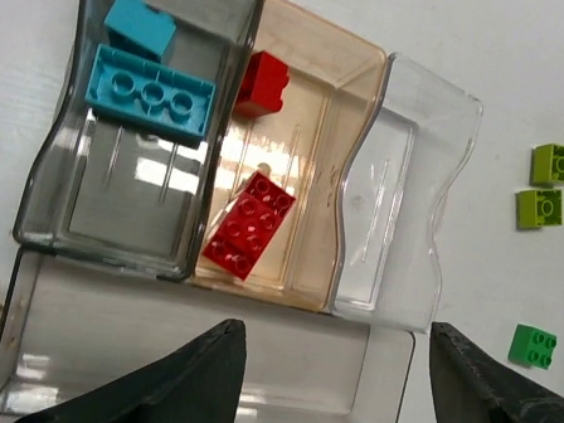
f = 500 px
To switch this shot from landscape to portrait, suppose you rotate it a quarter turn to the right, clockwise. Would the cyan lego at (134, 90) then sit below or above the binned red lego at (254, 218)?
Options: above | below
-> above
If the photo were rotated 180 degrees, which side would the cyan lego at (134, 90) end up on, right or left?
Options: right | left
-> right
